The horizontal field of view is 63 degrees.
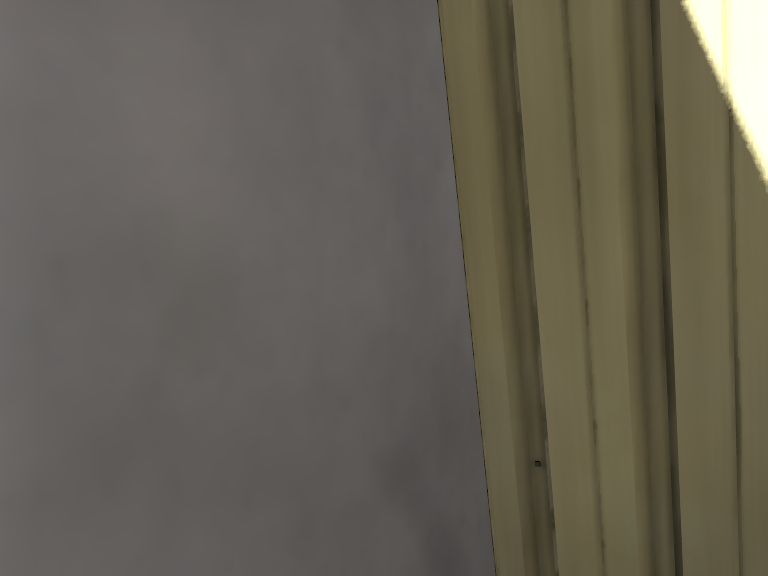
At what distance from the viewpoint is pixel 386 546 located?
70.7 cm

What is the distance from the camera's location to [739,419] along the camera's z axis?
0.805 metres

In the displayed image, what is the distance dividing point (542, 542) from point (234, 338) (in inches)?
29.51

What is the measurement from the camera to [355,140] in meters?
0.658

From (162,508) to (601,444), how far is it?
66.6 cm

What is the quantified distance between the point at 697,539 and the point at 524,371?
32.8cm

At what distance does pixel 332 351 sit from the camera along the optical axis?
62.8cm

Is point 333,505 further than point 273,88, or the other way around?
point 333,505

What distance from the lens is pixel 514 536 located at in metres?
1.042

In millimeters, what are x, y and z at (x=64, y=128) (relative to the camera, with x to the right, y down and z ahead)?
(-208, -104, 406)

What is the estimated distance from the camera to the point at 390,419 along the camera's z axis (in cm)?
71.2

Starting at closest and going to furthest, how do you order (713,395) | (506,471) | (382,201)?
(382,201), (713,395), (506,471)

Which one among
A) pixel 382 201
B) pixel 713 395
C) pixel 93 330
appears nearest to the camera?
pixel 93 330

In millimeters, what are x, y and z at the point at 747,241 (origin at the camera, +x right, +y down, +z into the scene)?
(439, -56, 756)

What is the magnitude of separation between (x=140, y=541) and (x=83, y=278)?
0.639 ft

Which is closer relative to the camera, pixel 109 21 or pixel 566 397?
pixel 109 21

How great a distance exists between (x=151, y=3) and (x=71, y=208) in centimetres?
16.7

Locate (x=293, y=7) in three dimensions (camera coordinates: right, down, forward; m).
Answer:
(-0.084, -0.260, 0.580)

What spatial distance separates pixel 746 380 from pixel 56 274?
78.3 centimetres

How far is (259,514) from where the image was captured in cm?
54.8

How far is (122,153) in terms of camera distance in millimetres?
440

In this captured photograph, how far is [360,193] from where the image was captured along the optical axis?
0.665 m

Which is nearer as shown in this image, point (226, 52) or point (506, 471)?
point (226, 52)
